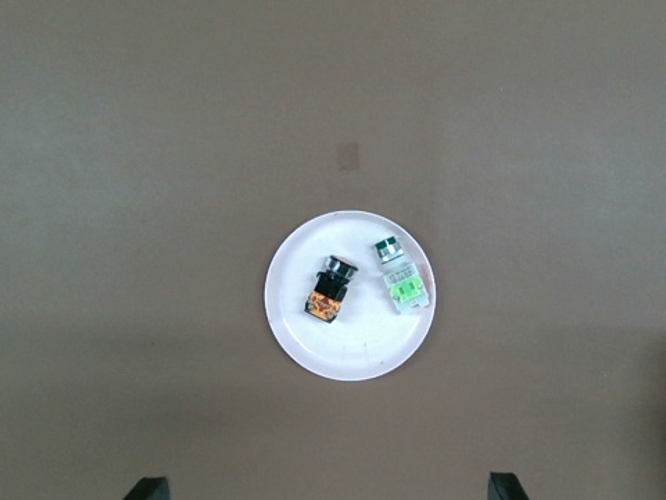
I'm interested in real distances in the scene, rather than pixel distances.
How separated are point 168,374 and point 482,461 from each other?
14.62 inches

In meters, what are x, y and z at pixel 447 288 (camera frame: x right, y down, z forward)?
(0.128, 0.043, 0.593)

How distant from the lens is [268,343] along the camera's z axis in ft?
1.984

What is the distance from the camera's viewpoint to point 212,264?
607 mm

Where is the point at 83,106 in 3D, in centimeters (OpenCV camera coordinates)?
(-27.0, -15.6, 61.2)

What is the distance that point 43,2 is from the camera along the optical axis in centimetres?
61.2

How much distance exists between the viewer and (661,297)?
0.580m

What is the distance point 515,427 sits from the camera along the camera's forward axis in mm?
591

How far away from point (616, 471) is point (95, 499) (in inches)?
23.82

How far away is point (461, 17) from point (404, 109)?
115mm

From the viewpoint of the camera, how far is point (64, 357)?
0.617m

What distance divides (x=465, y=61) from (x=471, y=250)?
0.205 meters

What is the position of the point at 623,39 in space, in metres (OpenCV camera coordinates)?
(0.317, -0.229, 0.579)

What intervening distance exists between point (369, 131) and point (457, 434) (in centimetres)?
35.4

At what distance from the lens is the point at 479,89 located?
1.929ft

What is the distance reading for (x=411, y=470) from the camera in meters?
0.598

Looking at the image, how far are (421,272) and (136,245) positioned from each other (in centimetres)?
31.6

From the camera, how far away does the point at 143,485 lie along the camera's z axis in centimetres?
14.2
